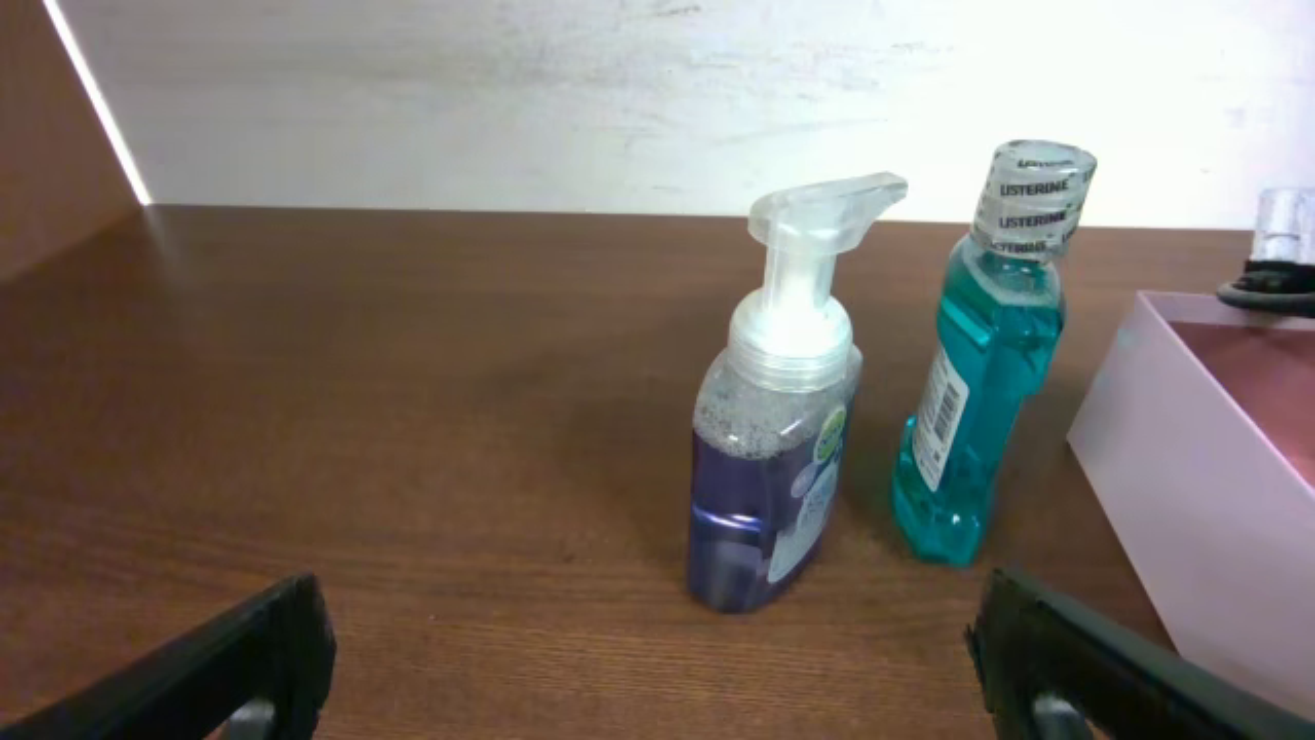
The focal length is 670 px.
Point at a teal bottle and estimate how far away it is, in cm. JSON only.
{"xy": [1001, 297], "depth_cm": 23.3}
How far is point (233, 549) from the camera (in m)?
0.303
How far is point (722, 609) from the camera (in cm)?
27.2
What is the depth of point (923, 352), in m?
0.428
